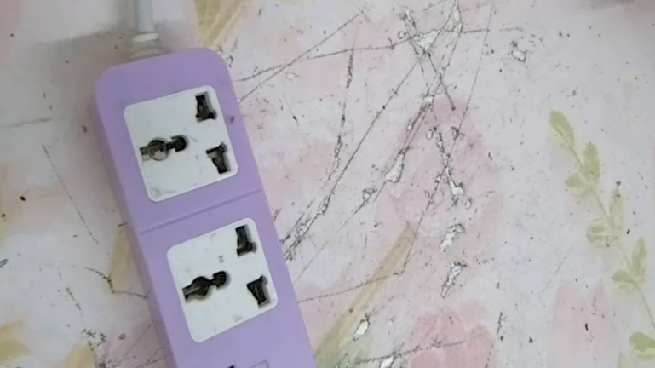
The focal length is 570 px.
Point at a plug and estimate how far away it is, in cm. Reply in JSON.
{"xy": [198, 214], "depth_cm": 21.2}
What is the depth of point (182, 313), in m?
0.205
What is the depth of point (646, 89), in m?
0.383
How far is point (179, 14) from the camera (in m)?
0.246
